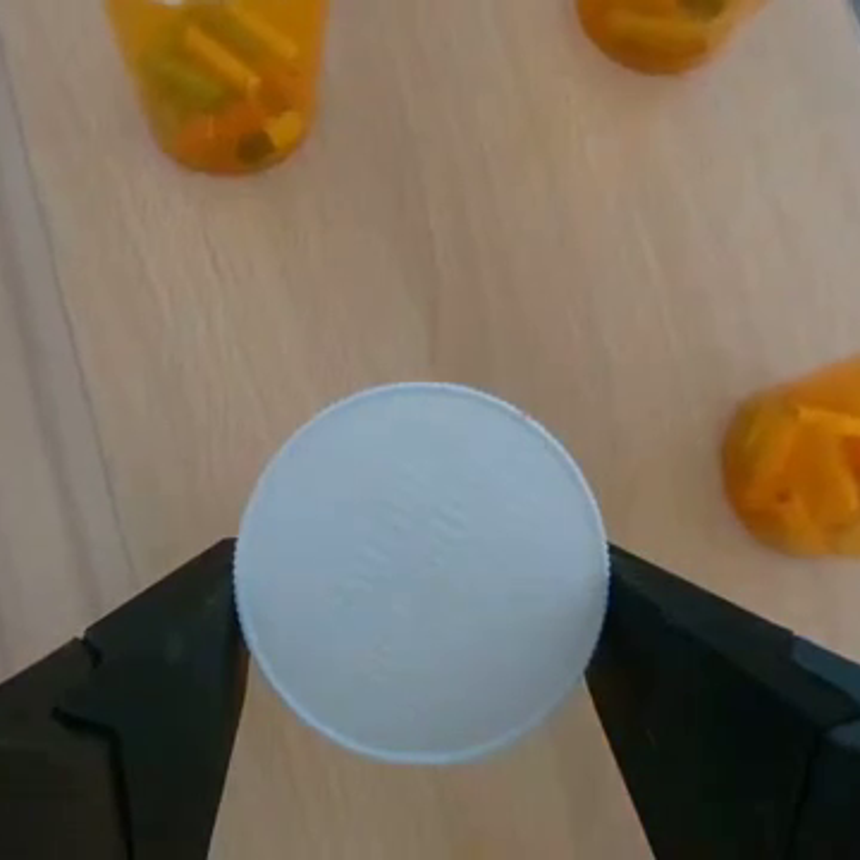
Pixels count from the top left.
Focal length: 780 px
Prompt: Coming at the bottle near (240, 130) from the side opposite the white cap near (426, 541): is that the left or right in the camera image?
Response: left

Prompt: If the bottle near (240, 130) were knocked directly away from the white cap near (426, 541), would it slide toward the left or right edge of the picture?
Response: left

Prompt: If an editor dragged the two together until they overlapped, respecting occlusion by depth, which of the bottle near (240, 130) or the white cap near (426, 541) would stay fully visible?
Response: the white cap

